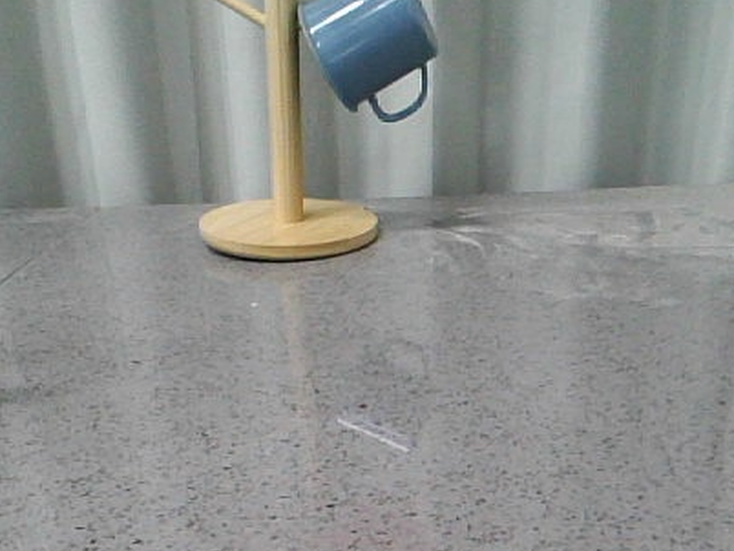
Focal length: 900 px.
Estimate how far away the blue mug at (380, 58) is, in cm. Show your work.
True span ≈ 7.4 cm
Edge pixels: (316, 58), (433, 58)
Span in the image = 433 - 316 = 117 px
Distance = focal length · true span / span in the image = 900 · 7.4 / 117 = 56.9 cm
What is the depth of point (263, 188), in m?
0.760
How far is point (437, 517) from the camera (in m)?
0.300
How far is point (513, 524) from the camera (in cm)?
29.4
